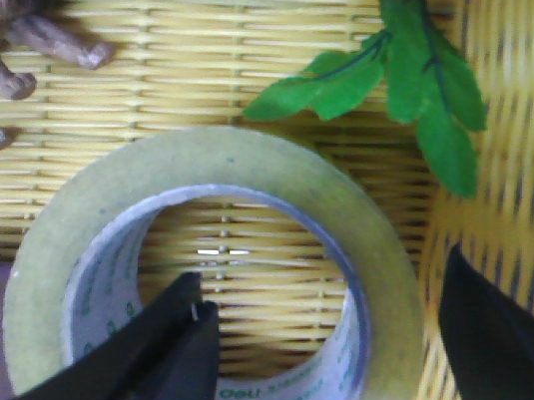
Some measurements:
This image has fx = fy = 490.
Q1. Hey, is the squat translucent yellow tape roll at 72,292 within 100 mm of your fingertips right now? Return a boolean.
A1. True

